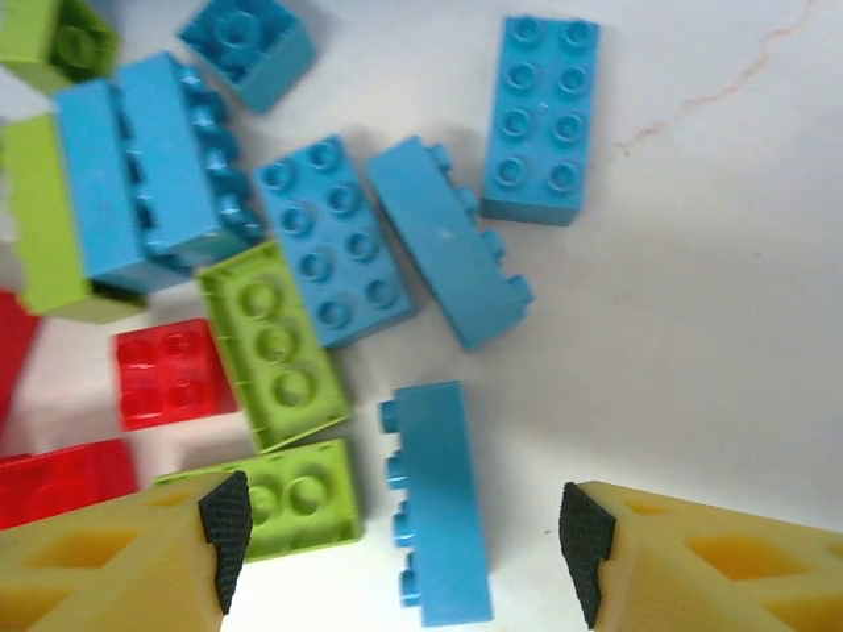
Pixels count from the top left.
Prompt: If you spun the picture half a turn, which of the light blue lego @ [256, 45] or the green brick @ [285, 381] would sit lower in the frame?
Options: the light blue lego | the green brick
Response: the light blue lego

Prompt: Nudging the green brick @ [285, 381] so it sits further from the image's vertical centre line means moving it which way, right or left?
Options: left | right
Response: left

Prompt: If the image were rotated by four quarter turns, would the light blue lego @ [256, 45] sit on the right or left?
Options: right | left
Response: left

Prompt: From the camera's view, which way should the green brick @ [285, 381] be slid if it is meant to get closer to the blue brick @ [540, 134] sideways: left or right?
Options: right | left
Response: right

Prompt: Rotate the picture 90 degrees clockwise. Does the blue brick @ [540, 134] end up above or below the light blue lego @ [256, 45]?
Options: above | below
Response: below

